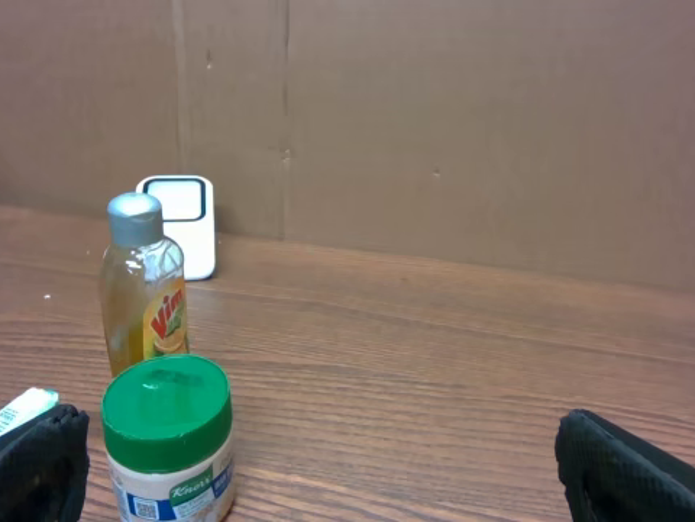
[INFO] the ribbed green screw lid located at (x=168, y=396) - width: 6.2cm
